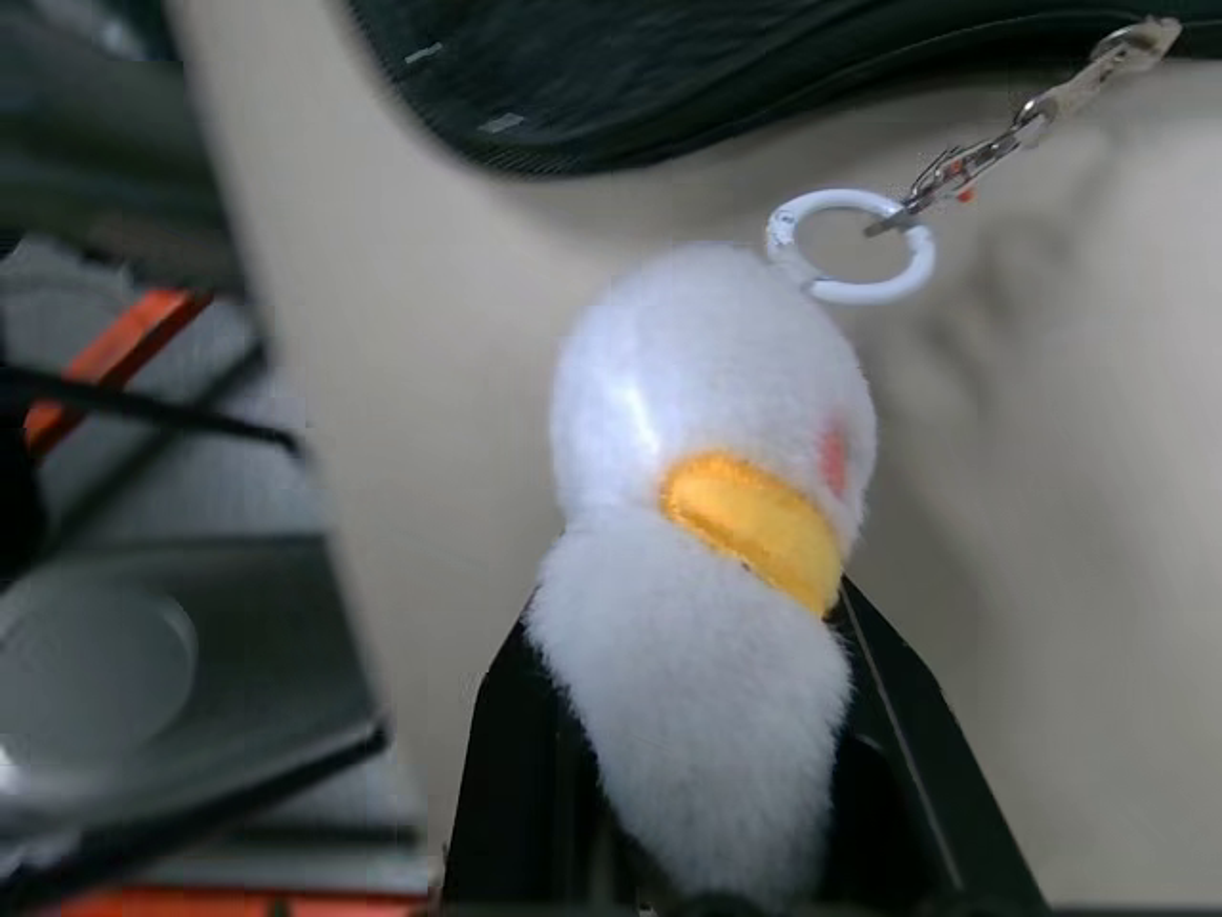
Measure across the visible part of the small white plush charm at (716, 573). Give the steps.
Physical size ≈ 2.6 cm
Endpoints: (551, 554), (837, 587)
Apparent size = √((837 − 551)² + (587 − 554)²) = 288 px
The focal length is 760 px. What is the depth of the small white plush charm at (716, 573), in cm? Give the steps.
Depth = focal length × physical size / apparent size = 760 × 2.6 / 288 = 6.9 cm
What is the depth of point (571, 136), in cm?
12.9
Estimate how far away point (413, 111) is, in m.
0.137
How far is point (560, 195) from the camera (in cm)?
13.7
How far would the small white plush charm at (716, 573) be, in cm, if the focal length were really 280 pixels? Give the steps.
Depth = focal length × physical size / apparent size = 280 × 2.6 / 288 = 2.5 cm
